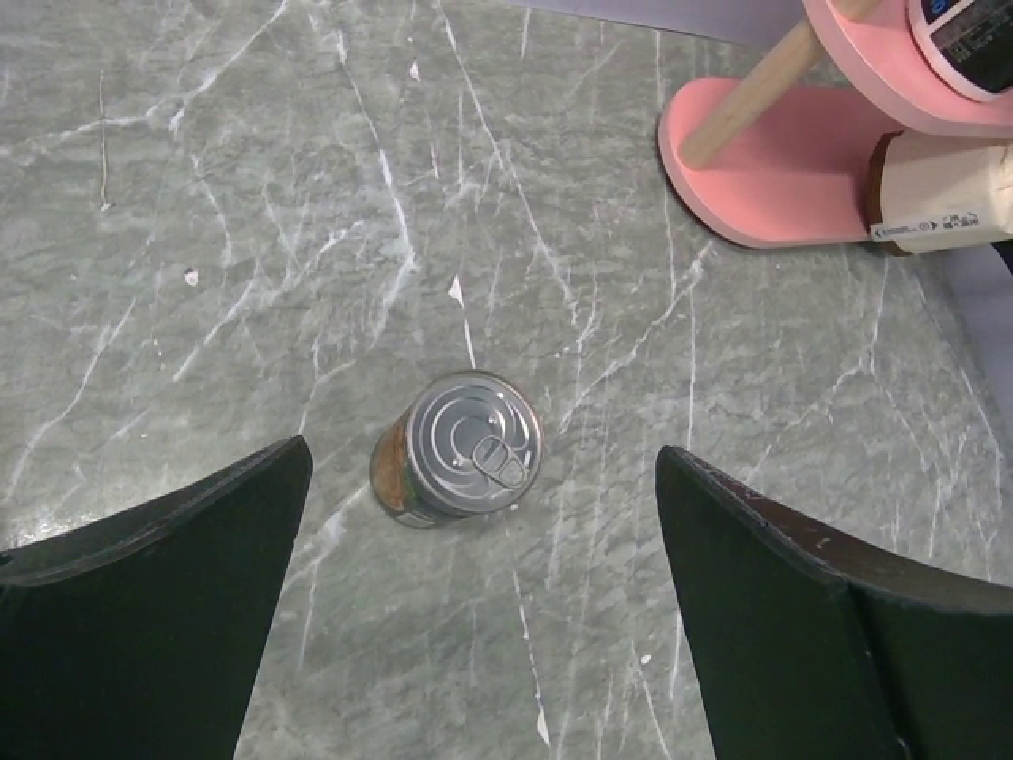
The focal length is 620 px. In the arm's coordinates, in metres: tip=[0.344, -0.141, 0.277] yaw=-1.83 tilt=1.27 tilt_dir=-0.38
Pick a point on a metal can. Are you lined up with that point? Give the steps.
Metal can: pixel (459, 458)
Going straight down, the gripper lands at: (333, 554)
Offset right in the image ≈ 0.043 m
Offset up in the image ≈ 0.039 m
Image right, in the arm's axes = (cos(yaw), sin(yaw)) = (cos(-1.83), sin(-1.83)) = (-0.256, -0.967)
Image up, in the arm's axes = (-sin(yaw), cos(yaw)) = (0.967, -0.256)
Move = offset right × image right + offset up × image up = 0.043 × (-0.256, -0.967) + 0.039 × (0.967, -0.256) = (0.027, -0.052) m
Goal = tip + move = (0.344, -0.141) + (0.027, -0.052) = (0.371, -0.193) m
Distance to move = √(0.027² + (-0.052)²) = 0.059 m
Lined up (within 0.02 m)? 0.059 ≥ 0.02, so no
